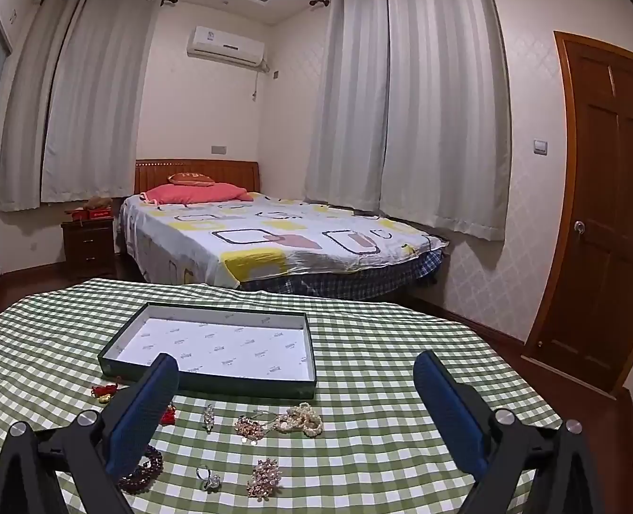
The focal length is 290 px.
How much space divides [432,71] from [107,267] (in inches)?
111.08

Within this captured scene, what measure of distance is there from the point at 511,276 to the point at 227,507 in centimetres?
177.2

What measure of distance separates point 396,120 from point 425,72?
42.7 cm

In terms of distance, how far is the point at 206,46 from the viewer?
2.195m

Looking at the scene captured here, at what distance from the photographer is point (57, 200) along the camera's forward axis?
1659 mm

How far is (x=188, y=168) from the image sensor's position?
8.443 ft

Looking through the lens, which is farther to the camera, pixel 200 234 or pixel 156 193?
pixel 156 193

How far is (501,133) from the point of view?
1307 mm

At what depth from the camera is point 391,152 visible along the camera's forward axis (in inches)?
74.78

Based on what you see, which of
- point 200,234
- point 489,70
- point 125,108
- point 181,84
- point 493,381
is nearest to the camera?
point 493,381

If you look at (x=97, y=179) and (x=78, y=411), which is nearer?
(x=78, y=411)

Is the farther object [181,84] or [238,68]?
[238,68]

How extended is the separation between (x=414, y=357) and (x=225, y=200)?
7.299 ft

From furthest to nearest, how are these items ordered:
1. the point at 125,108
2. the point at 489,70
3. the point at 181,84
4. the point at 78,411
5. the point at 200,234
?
the point at 181,84 → the point at 125,108 → the point at 489,70 → the point at 200,234 → the point at 78,411

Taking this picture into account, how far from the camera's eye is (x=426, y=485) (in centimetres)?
23.1

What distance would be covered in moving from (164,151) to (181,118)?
0.379 meters

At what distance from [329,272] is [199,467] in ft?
2.808

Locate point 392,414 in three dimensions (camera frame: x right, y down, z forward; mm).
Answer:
(109, 215, 348)

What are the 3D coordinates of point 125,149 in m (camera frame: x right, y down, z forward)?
(-1.647, -0.982, 2.014)

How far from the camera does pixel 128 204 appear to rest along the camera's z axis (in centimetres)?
200.0

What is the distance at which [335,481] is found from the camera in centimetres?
24.0

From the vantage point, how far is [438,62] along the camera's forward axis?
4.658 ft

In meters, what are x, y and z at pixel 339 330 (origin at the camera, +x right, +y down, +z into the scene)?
(0.049, 0.150, 0.582)
